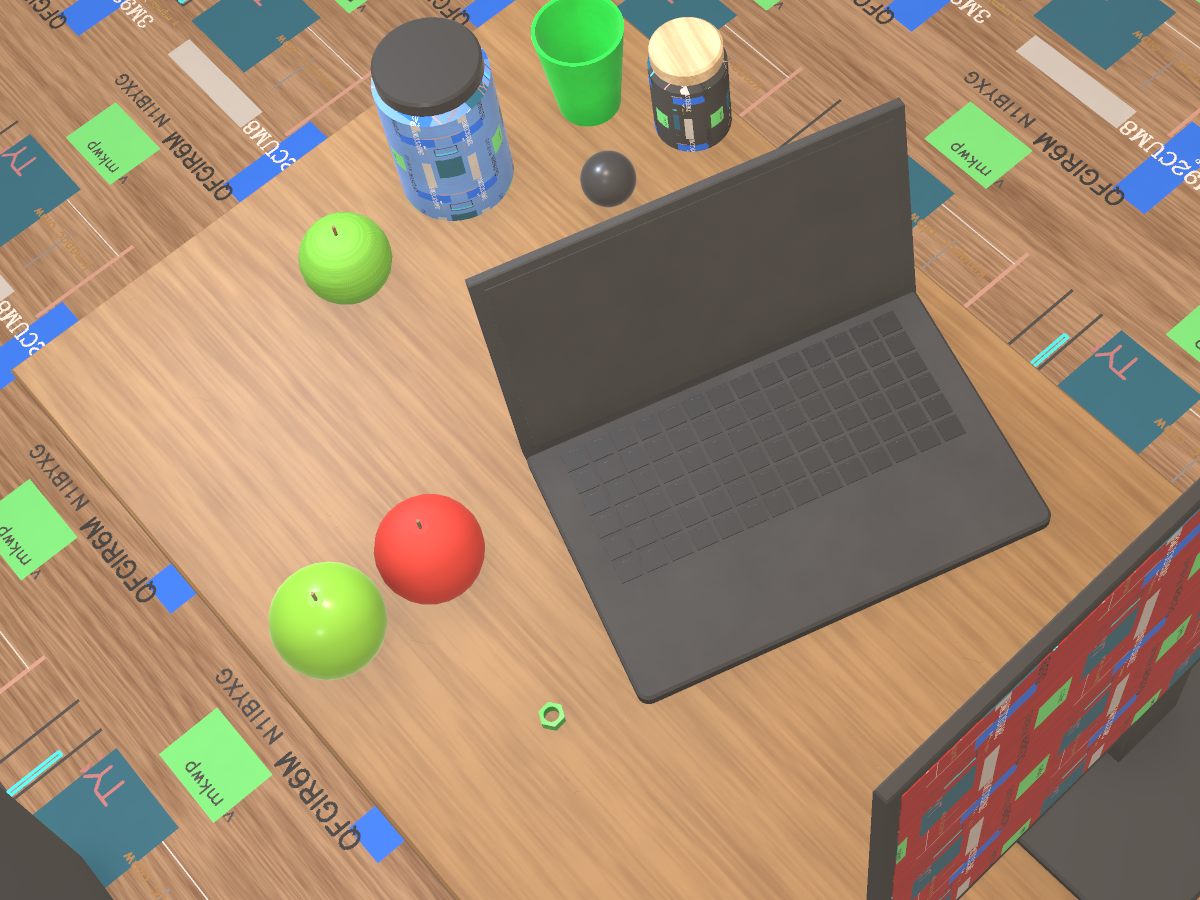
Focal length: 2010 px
> Estimate depth: the ball at 608,178.
approx. 150 cm
> Camera-to-jar at 689,84 range?
approx. 148 cm
> The cup at 579,42 — depth?
approx. 156 cm
> Guess how far the spot at 1078,229 is from the lens.
approx. 239 cm
